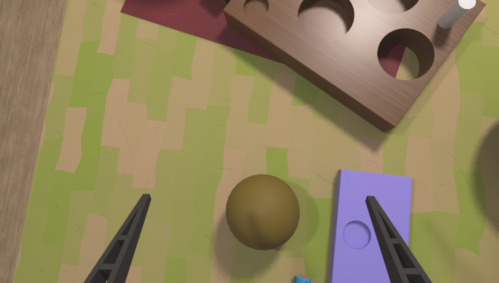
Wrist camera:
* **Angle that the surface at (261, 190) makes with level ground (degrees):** 36°
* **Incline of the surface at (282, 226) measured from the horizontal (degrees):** 37°
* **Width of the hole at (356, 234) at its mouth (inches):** 1.0 inches
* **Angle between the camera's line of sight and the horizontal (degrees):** 80°
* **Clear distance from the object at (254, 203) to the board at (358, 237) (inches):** 1.4 inches
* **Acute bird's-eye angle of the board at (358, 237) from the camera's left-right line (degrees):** 83°
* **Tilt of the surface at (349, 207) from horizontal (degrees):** 0°
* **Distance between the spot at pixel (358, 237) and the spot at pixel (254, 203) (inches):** 4.2 inches
